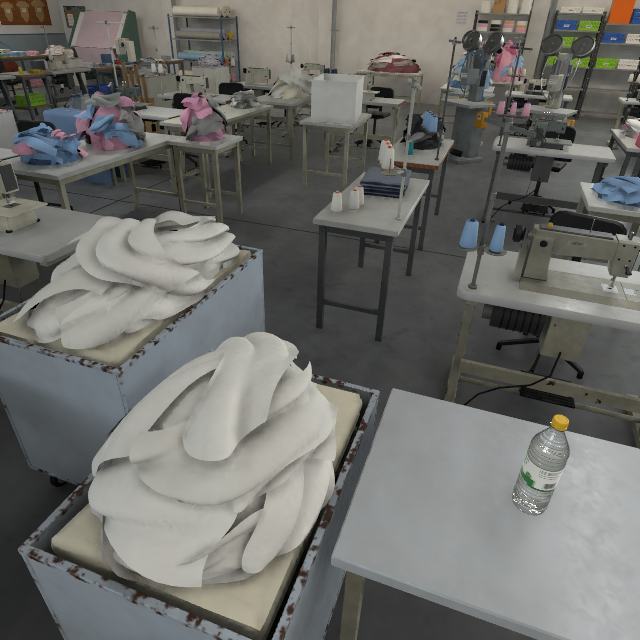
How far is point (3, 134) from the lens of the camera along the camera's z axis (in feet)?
18.196

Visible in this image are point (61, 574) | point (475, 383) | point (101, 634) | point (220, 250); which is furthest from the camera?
point (475, 383)

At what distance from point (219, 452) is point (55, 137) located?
11.740 ft

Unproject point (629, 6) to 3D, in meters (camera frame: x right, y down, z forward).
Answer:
(6.137, -6.217, 9.554)

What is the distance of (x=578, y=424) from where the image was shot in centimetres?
248.1

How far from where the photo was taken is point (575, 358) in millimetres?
2145

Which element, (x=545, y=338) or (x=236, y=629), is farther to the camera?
(x=545, y=338)

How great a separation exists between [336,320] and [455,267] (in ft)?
4.445

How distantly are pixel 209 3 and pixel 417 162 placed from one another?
1194.9cm

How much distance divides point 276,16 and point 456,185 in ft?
30.243

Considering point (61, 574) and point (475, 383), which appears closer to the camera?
point (61, 574)

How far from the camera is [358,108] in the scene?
18.215 feet

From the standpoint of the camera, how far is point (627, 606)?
95.6 centimetres

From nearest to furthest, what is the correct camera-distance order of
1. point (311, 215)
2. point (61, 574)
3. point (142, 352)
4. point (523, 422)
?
point (61, 574)
point (523, 422)
point (142, 352)
point (311, 215)

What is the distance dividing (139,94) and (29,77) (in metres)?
4.473

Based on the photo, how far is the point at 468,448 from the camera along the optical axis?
1.299 m

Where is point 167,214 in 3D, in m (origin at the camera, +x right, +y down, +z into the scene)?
(-0.655, -0.453, 2.069)

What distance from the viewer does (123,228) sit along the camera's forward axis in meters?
1.765

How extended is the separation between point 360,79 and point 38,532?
540.8cm

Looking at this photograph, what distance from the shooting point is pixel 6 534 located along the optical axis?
1.868 metres

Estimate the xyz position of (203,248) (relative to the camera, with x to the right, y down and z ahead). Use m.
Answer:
(-0.447, -0.274, 1.848)

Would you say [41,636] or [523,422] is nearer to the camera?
[523,422]

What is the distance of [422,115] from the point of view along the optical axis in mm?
4330
